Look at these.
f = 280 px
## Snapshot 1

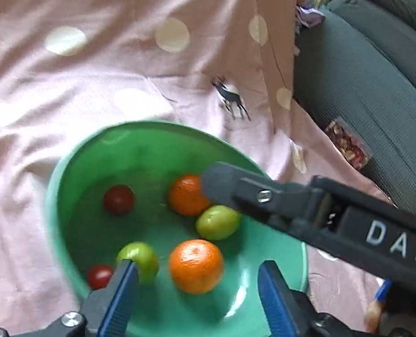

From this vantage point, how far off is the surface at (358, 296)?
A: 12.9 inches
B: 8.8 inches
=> A
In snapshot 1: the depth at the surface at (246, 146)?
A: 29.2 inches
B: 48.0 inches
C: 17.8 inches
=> C
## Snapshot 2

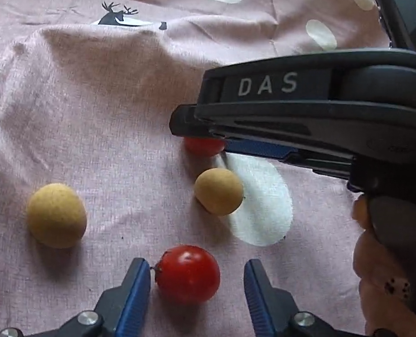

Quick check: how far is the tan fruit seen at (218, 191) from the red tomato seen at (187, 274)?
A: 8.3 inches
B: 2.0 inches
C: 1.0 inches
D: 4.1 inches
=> B
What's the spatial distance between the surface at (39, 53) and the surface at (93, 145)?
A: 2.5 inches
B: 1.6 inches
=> A
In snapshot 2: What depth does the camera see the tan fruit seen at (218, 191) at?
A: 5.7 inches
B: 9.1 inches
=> A
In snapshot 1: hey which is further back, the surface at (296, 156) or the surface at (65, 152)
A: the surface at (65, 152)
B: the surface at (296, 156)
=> B
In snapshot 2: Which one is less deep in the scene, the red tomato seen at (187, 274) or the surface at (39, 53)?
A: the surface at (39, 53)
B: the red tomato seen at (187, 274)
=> B
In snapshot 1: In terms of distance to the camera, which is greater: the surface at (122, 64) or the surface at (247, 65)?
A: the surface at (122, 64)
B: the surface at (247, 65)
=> B
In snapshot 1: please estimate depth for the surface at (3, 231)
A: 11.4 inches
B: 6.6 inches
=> B
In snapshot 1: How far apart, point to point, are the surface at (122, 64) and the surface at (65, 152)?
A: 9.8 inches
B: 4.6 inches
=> A
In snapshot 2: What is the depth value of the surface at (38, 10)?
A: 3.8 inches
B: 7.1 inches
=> B
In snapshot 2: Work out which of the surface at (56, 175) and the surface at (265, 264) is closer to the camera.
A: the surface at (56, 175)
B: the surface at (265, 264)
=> A
